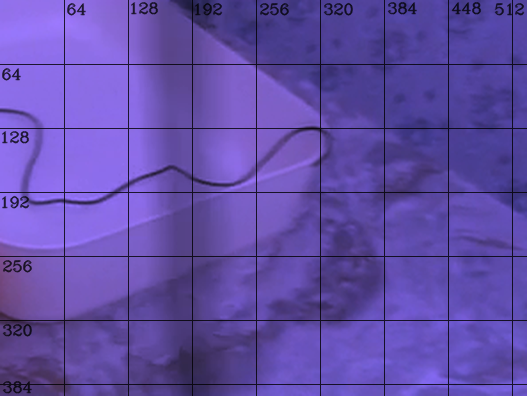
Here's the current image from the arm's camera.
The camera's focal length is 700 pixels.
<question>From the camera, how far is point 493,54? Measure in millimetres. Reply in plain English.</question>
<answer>Point 493,54 lies at roughly 639 mm from the camera.</answer>
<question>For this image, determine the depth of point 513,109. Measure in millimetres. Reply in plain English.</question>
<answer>Point 513,109 sits 642 mm from the camera.</answer>
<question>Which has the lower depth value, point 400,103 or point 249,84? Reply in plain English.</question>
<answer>Of point 400,103 and point 249,84, the one in front from the camera's view is point 249,84.</answer>
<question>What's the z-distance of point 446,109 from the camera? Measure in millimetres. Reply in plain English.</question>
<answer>In camera coordinates, point 446,109 has a depth of 686 mm.</answer>
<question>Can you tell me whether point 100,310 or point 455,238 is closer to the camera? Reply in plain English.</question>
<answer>In this photo, of point 100,310 and point 455,238, the one closer to the camera is point 100,310.</answer>
